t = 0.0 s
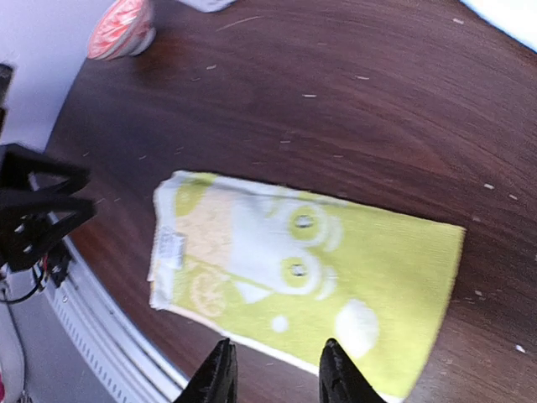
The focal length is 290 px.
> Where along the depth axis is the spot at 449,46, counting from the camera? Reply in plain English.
The camera sees the spot at 449,46 at a depth of 18.3 cm.
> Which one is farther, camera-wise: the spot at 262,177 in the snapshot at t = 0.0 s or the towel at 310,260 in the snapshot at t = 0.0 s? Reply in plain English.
Out of the spot at 262,177 in the snapshot at t = 0.0 s and the towel at 310,260 in the snapshot at t = 0.0 s, the one further from the camera is the spot at 262,177 in the snapshot at t = 0.0 s.
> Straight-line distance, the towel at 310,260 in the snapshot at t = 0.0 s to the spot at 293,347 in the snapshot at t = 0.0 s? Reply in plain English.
Straight-line distance, the towel at 310,260 in the snapshot at t = 0.0 s to the spot at 293,347 in the snapshot at t = 0.0 s: 6.7 cm.
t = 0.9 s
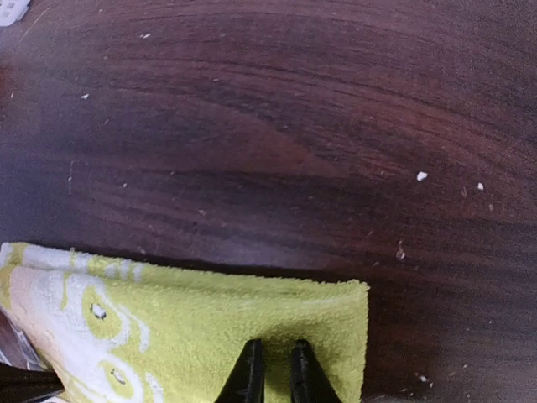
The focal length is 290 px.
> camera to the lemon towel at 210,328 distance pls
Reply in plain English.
The depth at the lemon towel at 210,328 is 9.1 cm.
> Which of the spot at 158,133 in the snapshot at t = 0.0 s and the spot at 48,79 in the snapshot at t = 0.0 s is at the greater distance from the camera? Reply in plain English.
Comparing the spot at 158,133 in the snapshot at t = 0.0 s with the spot at 48,79 in the snapshot at t = 0.0 s, the object at greater depth is the spot at 48,79 in the snapshot at t = 0.0 s.
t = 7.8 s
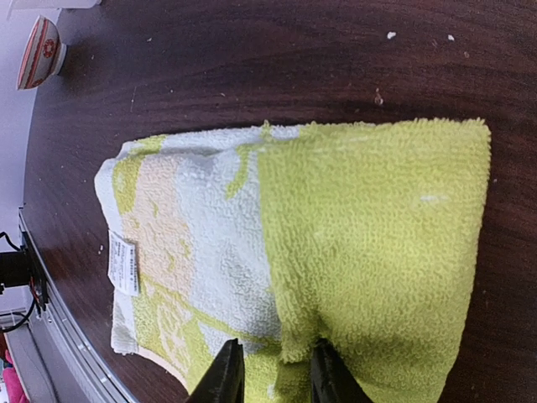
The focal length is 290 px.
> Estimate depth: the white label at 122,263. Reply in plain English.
In camera coordinates, the white label at 122,263 has a depth of 14.0 cm.
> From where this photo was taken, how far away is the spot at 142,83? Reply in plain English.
The depth at the spot at 142,83 is 16.5 cm.
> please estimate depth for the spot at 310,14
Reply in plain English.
The camera is separated from the spot at 310,14 by 10.0 cm.
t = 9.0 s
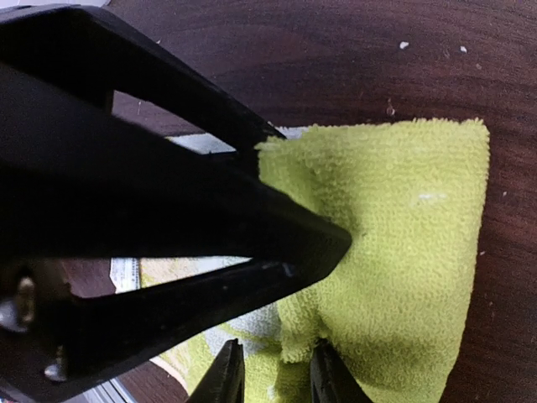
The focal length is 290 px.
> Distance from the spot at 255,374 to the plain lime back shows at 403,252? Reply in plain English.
Between the plain lime back shows at 403,252 and the spot at 255,374, the distance is 7.3 cm.
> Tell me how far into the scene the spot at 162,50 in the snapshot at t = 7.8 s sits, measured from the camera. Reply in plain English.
The spot at 162,50 in the snapshot at t = 7.8 s is at a depth of 15.4 cm.
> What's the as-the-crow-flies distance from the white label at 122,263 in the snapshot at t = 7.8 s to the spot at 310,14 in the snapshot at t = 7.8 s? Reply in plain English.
A string stretched from the white label at 122,263 in the snapshot at t = 7.8 s to the spot at 310,14 in the snapshot at t = 7.8 s would measure 15.4 cm.
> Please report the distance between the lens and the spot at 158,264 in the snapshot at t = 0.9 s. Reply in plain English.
From where the picture was taken, the spot at 158,264 in the snapshot at t = 0.9 s is about 11.1 cm away.
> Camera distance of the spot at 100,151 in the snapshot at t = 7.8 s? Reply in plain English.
The range from the camera to the spot at 100,151 in the snapshot at t = 7.8 s is 19.8 cm.
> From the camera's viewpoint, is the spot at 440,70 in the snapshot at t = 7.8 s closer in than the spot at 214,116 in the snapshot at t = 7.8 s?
yes
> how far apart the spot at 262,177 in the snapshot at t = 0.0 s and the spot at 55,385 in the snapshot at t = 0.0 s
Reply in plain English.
Measured point to point, the spot at 262,177 in the snapshot at t = 0.0 s and the spot at 55,385 in the snapshot at t = 0.0 s are 54.3 cm apart.
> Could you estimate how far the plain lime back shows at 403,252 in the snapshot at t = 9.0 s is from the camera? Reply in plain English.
The distance between the lens and the plain lime back shows at 403,252 in the snapshot at t = 9.0 s is 6.5 cm.
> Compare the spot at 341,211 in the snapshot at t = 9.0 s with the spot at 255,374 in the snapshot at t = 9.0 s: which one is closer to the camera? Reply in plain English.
Between the spot at 255,374 in the snapshot at t = 9.0 s and the spot at 341,211 in the snapshot at t = 9.0 s, the nearer to the camera turns out to be the spot at 341,211 in the snapshot at t = 9.0 s.
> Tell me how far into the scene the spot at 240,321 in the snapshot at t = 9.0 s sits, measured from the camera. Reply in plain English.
The estimated depth of the spot at 240,321 in the snapshot at t = 9.0 s from the camera is 9.7 cm.
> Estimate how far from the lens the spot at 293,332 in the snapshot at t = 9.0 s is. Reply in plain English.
Relative to the camera, the spot at 293,332 in the snapshot at t = 9.0 s sits at a depth of 8.5 cm.
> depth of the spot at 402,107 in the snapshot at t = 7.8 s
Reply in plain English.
The spot at 402,107 in the snapshot at t = 7.8 s lies at roughly 8.3 cm from the camera.
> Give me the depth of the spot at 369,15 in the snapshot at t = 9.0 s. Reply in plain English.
The distance between the lens and the spot at 369,15 in the snapshot at t = 9.0 s is 9.0 cm.
